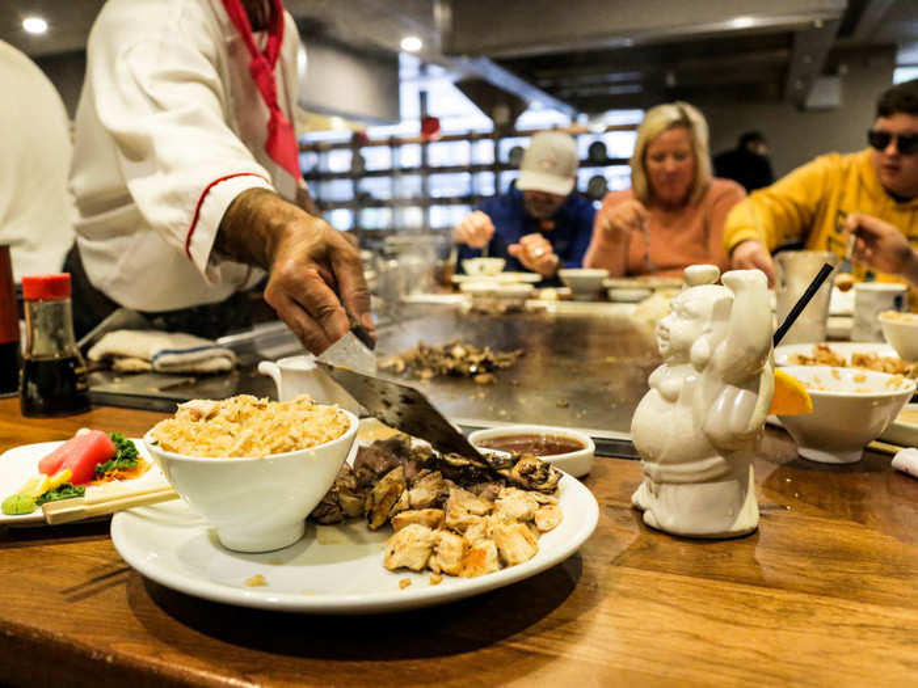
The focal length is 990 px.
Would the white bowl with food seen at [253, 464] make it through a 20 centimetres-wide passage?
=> yes
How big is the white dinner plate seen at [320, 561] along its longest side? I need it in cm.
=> about 25.4 centimetres
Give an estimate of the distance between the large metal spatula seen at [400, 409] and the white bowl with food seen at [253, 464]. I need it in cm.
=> about 12.5 centimetres
